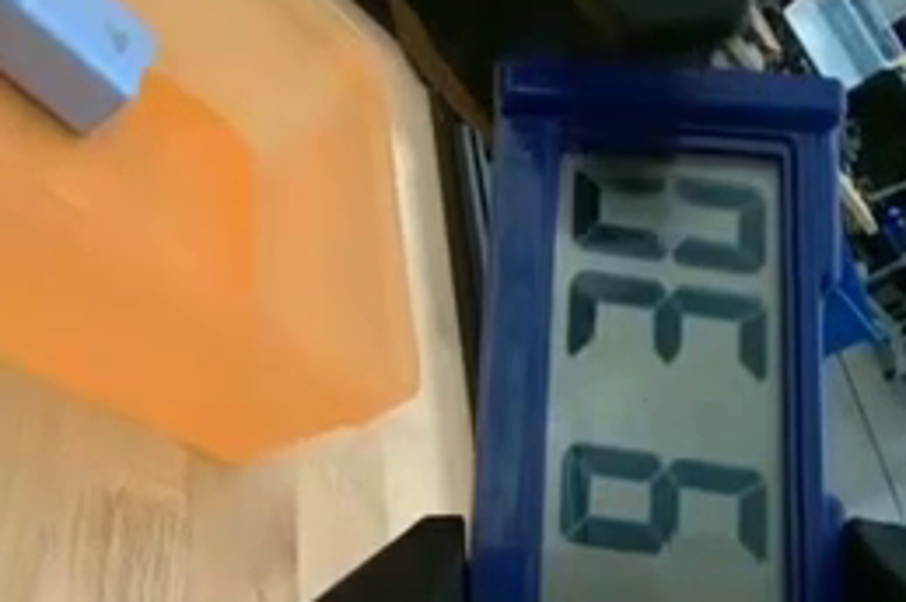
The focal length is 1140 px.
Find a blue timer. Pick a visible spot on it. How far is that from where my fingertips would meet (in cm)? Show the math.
Where the fingertips would meet: at (646, 560), depth ≈ 10.9 cm
Blue timer: at (652, 523), depth ≈ 10.0 cm
Forward = object depth − fingertip depth = 10.0 − 10.9 = -0.9 cm
Right of the fingertips ≈ 0.0 cm
Down from the fingertips ≈ -0.5 cm
Straight-line distance = √(forward² + right² + down²) = √((-0.9)² + 0.0² + (-0.5)²) = 1.0 cm
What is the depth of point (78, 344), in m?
0.316
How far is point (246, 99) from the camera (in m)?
0.463
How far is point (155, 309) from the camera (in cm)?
30.7
